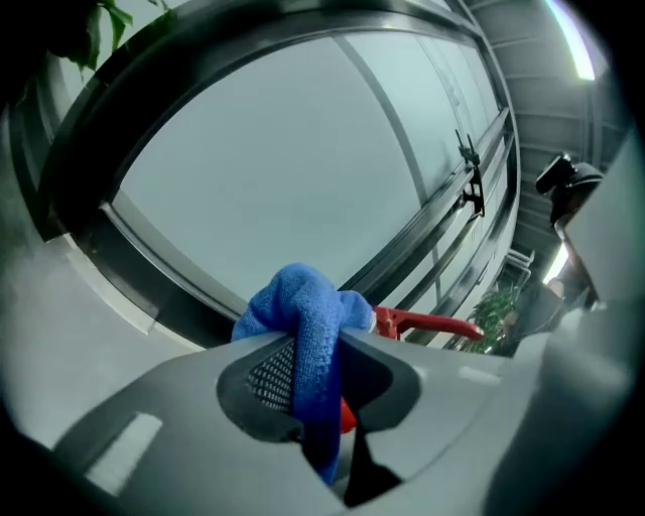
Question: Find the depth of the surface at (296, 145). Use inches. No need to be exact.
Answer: About 10 inches from the camera.

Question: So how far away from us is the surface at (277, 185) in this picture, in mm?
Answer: The depth is 268 millimeters.

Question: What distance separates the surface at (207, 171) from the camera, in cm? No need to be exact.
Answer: Looks like 21 centimeters.

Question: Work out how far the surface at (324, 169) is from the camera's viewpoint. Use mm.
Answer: I'd say 286 millimeters.

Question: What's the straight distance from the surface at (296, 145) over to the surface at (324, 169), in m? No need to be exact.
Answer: About 0.07 meters, straight-line.

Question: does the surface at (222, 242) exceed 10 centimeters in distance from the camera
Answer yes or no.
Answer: Yes.

